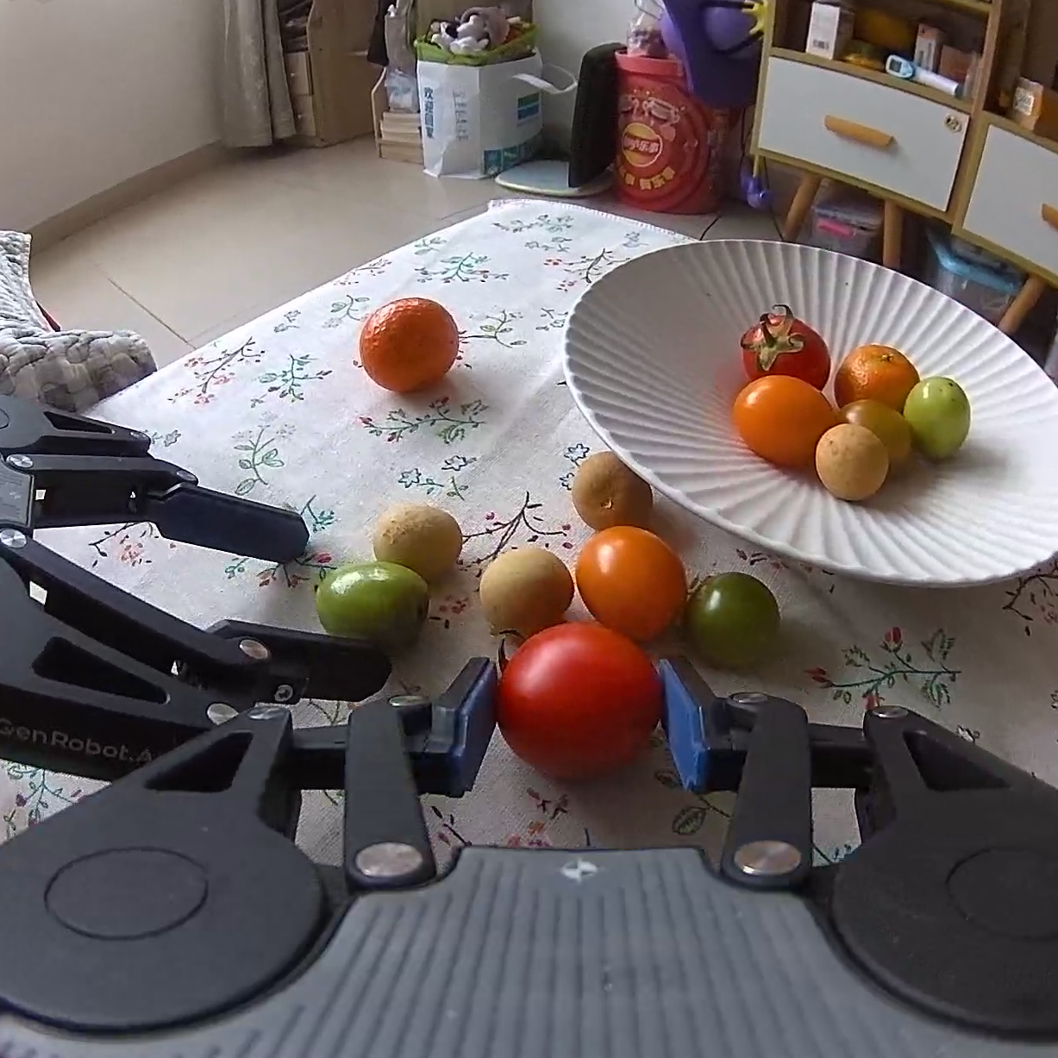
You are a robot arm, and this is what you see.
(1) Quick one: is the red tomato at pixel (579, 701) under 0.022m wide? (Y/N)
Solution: N
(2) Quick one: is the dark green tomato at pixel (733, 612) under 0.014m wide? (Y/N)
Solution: N
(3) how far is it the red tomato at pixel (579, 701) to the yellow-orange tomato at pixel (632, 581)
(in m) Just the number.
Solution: 0.055
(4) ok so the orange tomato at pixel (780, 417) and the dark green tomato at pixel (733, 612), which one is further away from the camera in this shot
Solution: orange tomato
